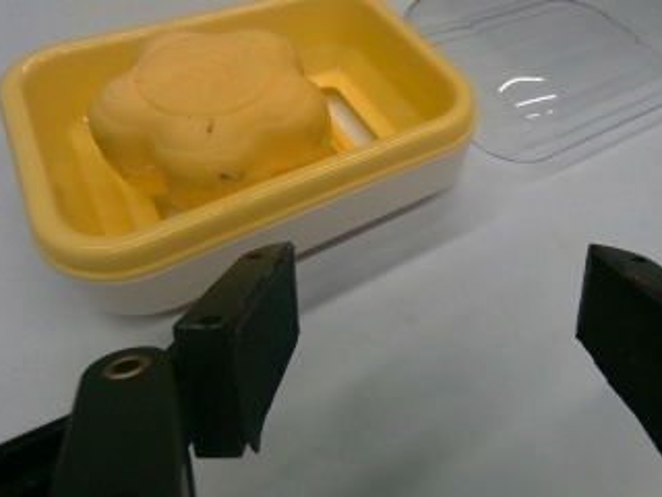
### If the robot kept only the right half of the image, would the orange flower-shaped soap still be visible?
no

### If only the right half of the picture were kept, would the orange flower-shaped soap be cropped out?
yes

